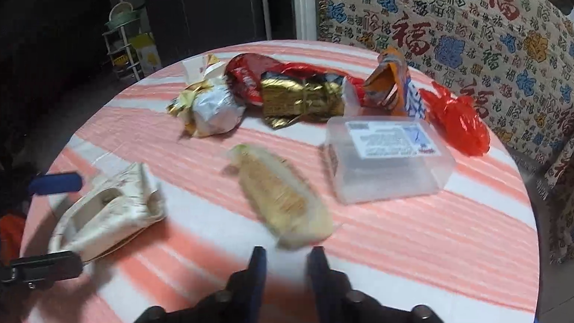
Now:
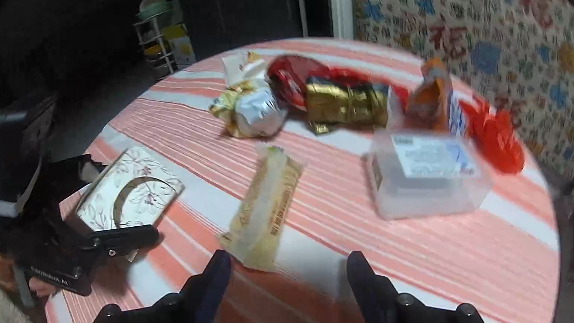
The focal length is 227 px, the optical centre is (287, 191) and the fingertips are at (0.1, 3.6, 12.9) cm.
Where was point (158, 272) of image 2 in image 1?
[137, 288]
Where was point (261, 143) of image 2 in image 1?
[220, 141]
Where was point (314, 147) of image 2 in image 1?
[271, 141]
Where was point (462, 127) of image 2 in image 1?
[422, 112]
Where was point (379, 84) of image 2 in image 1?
[333, 75]
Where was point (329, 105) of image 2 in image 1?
[283, 98]
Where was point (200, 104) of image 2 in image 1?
[162, 108]
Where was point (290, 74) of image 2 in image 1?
[245, 71]
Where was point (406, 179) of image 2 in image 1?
[362, 161]
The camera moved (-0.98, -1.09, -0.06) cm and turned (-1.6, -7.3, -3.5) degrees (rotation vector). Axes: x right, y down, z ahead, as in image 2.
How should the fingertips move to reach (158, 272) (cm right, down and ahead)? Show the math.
Match in image 1: (137, 288)
Lens distortion: too large to triangulate
Depth by eye ≈ 13.2 cm
Right of the camera ≈ -8.9 cm
Down from the camera ≈ 5.6 cm
From the fingertips = (right, down, depth) - fingertips = (-8.9, 5.6, 13.2) - (0.1, 3.6, 12.9) = (-9.0, 2.0, 0.3) cm
Between the fingers? no
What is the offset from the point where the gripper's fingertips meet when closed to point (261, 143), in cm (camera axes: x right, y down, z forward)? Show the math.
Match in image 1: (220, 141)
Lens distortion: too large to triangulate
Depth by eye ≈ 20.2 cm
Right of the camera = (x - centre x) · depth / focal length = (261 - 287) · 20.2 / 227 = -2.3 cm
Down from the camera = (y - centre y) · depth / focal length = (143 - 191) · 20.2 / 227 = -4.3 cm
From the fingertips = (right, down, depth) - fingertips = (-2.3, -4.3, 20.2) - (0.1, 3.6, 12.9) = (-2.4, -7.9, 7.3) cm
Between the fingers? no
